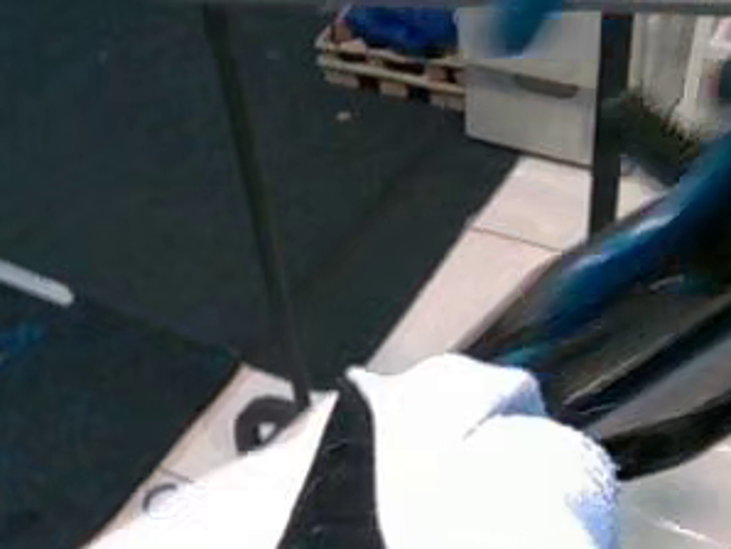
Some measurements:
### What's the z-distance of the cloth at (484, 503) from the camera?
74 millimetres.

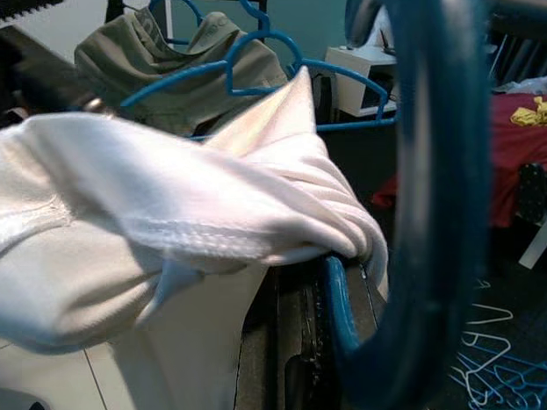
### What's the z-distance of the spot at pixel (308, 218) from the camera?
72 millimetres.

